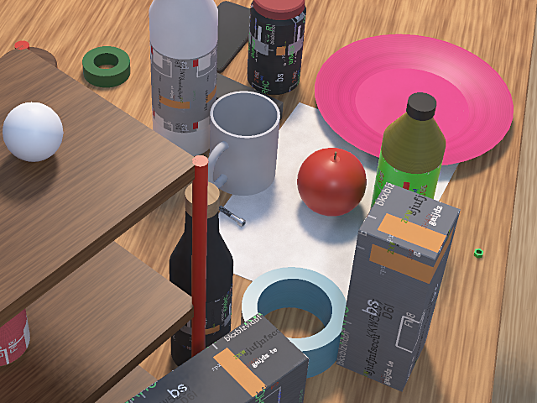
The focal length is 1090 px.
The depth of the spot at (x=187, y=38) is one hundred eighteen centimetres.
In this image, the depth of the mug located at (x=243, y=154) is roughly one hundred twenty-two centimetres.
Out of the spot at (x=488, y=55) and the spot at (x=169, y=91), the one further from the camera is the spot at (x=488, y=55).
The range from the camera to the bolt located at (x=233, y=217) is one hundred twenty-four centimetres.
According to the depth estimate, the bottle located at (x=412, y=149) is one hundred fourteen centimetres from the camera.
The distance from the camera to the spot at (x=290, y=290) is one hundred fourteen centimetres.
